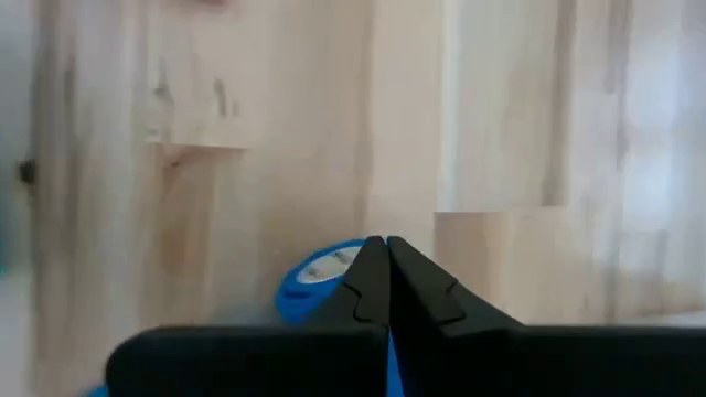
What's the range from the camera to the roll at pixel (x=314, y=279), in cm? Use a full sentence. The estimated depth of the roll at pixel (x=314, y=279) from the camera is 15.8 cm.
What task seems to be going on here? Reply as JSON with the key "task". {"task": "reaching for or handling a blue object, possibly a roll of tape, on a wooden surface"}
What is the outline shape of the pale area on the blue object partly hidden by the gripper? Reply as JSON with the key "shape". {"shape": "round"}
Out of pixel (x=399, y=124) and pixel (x=621, y=62), which is closer in? Use a full sentence. In the comparison between pixel (x=399, y=124) and pixel (x=621, y=62), the closer to the camera is pixel (x=399, y=124).
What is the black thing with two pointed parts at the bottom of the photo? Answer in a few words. a gripper with two fingers
Pixel (x=313, y=141) vs pixel (x=648, y=297): is the first one nearer the camera? yes
